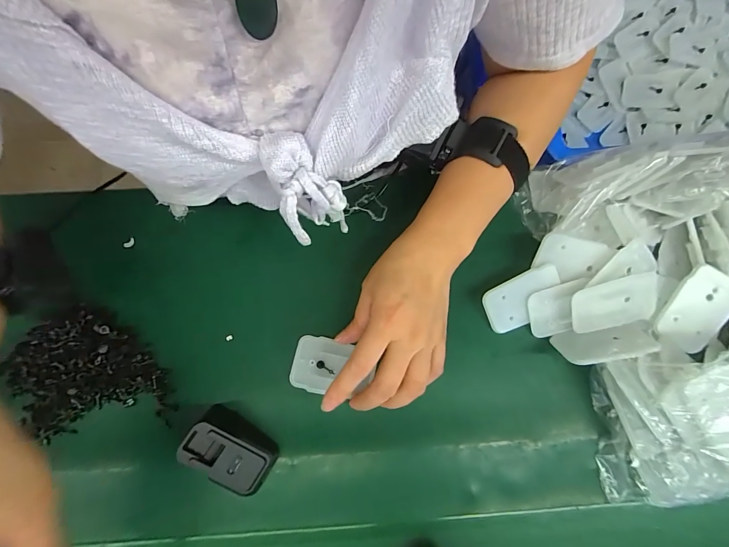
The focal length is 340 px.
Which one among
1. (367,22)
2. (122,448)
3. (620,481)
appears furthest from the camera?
(122,448)

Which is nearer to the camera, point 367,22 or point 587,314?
point 367,22

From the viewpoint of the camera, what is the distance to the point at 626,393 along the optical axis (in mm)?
254

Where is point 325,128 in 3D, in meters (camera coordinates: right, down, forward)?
(-0.020, -0.074, 0.174)

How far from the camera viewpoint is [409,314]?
24.5 centimetres

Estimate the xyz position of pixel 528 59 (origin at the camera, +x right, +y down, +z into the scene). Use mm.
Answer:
(118, -154, 243)

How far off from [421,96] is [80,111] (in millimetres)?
168

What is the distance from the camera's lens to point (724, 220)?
0.904 feet

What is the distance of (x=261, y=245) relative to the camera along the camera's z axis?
316mm

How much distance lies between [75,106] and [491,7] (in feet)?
0.764

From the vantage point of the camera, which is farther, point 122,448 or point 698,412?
point 122,448

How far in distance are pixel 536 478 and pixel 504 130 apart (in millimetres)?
270

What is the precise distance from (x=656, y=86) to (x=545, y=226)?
0.340m

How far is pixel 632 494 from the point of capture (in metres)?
0.255

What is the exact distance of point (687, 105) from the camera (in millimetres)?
459

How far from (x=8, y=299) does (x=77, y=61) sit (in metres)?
0.167

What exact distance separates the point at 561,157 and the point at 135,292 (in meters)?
0.419

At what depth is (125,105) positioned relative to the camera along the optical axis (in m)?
0.156

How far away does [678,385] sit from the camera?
24.0 centimetres

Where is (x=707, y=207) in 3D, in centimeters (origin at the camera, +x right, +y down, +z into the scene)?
(26.7, -5.2, 26.3)

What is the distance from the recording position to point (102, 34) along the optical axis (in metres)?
0.143

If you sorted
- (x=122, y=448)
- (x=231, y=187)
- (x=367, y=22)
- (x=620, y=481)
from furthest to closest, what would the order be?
(x=122, y=448)
(x=620, y=481)
(x=231, y=187)
(x=367, y=22)
